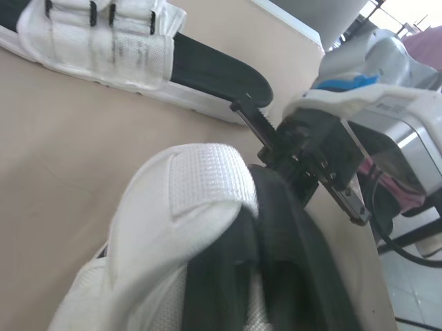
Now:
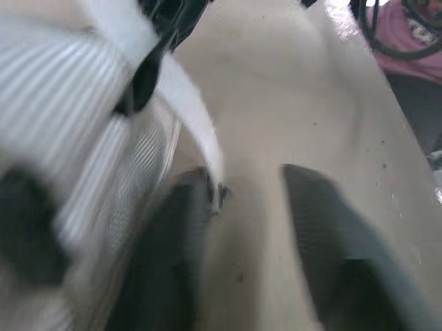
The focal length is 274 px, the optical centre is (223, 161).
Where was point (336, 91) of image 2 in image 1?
[349, 260]
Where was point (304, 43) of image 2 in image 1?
[328, 202]
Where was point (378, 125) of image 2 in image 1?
[374, 298]
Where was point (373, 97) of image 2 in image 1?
[370, 268]
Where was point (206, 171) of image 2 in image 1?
out of view
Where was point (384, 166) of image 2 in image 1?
out of view
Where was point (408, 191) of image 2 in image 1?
out of view
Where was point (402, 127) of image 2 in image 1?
[387, 301]
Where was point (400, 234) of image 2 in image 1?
out of view
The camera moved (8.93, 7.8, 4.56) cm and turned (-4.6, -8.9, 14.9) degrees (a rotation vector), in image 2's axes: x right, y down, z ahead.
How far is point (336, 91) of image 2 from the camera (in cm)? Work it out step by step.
In image 1: (349, 260)
Lens distortion: small
Without the rotation = (349, 260) rotated by (4.6, 8.9, -14.9) degrees = (422, 201)
Shift in y = 201 - 91 = 110 px
Pixels from centre = 201 - 161 = 40 px
Depth = (focal length * move down - pixels from centre * move ahead) / shift = (274 * 7.8 - 40 * 4.56) / 110 = (2137.2 - 182.4) / 110 = 1954.8 / 110 = 17.8 cm
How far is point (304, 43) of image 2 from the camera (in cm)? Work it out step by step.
In image 1: (328, 202)
Lens distortion: small
Without the rotation = (328, 202) rotated by (4.6, 8.9, -14.9) degrees = (384, 146)
Shift in y = 146 - 43 = 103 px
Pixels from centre = 146 - 161 = -15 px
Depth = (focal length * move down - pixels from centre * move ahead) / shift = (274 * 7.8 - (-15) * 4.56) / 103 = (2137.2 - (-68.4)) / 103 = 2205.6 / 103 = 21.4 cm
